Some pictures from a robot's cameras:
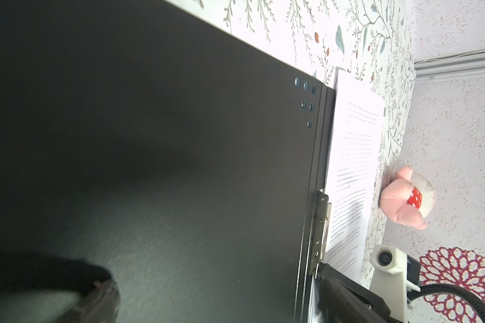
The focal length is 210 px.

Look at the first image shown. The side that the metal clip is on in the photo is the right.
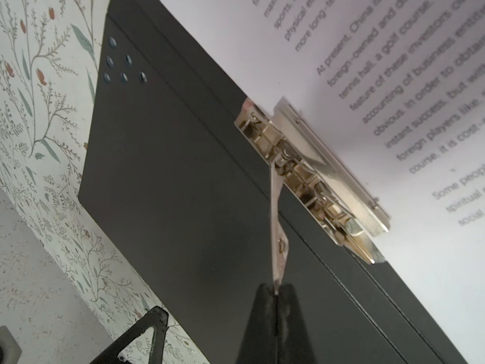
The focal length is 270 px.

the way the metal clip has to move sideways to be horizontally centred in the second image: left.
